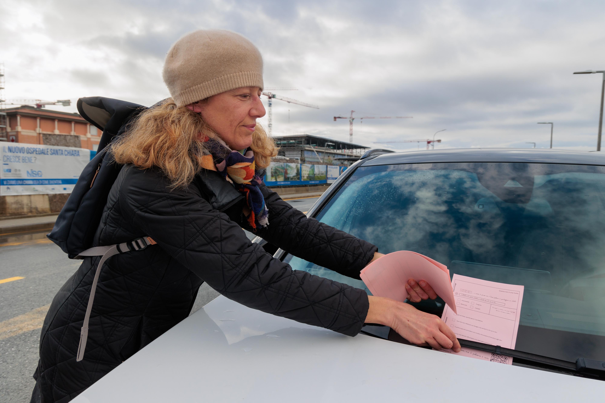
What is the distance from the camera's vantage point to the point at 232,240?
1.04 meters

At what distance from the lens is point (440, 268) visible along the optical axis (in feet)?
3.68

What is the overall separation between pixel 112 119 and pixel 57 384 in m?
0.91

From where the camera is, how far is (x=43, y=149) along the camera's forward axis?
10250 millimetres

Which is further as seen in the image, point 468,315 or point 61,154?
point 61,154

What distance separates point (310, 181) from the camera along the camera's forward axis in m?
28.0

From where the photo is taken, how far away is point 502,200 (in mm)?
1566

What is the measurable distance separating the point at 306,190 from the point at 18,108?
54614mm

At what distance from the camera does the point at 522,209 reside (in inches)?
60.1

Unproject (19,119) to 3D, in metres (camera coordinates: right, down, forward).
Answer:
(-41.63, -12.11, 53.22)

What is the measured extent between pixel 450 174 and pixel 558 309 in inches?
29.6

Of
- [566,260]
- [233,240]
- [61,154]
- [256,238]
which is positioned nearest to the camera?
[233,240]

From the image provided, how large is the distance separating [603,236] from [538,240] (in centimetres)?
22

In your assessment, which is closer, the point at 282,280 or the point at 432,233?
the point at 282,280

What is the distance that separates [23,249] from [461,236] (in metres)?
7.69

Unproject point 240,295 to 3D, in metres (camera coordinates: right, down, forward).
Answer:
(-0.18, 0.27, 1.03)

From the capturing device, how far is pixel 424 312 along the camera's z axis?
1136 millimetres

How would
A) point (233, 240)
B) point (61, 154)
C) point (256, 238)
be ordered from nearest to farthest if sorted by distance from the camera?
point (233, 240)
point (256, 238)
point (61, 154)

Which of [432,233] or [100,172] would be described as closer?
[100,172]

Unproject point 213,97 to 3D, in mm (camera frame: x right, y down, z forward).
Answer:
(-295, -346, 1199)

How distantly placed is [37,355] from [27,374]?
322 mm

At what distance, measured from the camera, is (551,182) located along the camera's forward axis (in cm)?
155

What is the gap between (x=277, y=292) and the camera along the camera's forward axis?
1031mm
